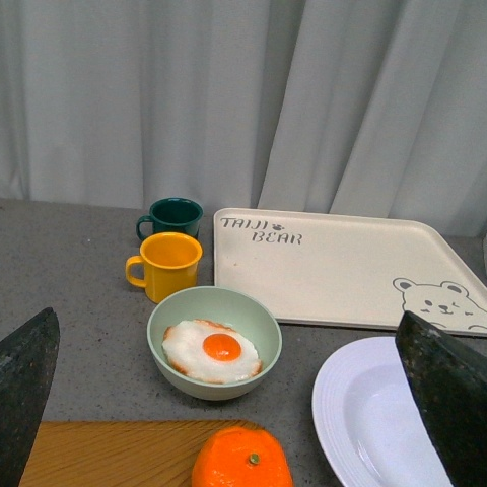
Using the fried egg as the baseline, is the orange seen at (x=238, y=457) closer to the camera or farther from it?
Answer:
closer
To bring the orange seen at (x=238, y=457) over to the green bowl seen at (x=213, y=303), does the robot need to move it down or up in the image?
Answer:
up
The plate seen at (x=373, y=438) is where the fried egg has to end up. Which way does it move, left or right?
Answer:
right
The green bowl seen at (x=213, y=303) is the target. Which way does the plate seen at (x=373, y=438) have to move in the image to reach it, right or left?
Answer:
left
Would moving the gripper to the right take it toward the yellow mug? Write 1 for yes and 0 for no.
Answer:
0
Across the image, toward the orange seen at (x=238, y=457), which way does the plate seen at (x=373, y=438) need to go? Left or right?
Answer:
left
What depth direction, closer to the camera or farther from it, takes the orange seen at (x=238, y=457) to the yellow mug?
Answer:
farther
